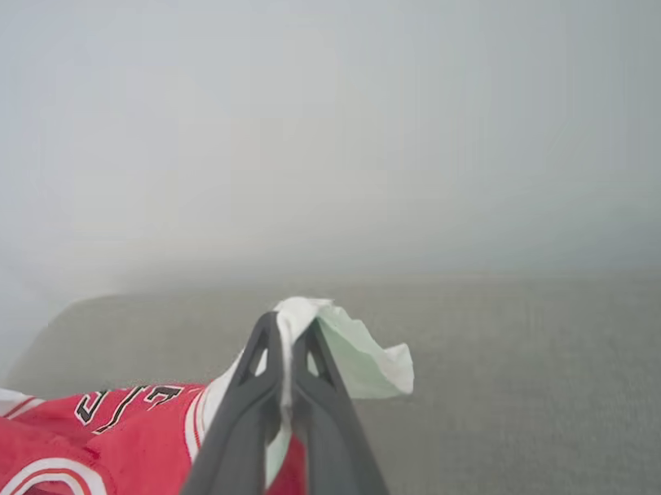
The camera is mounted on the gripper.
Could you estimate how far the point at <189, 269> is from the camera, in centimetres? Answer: The camera is 67.8 cm from the point at <189, 269>.
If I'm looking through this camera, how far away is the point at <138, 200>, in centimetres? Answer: Maybe 58.3 cm.
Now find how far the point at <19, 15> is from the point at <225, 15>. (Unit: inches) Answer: About 9.8 in apart.
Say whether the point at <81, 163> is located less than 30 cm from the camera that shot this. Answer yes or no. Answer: No
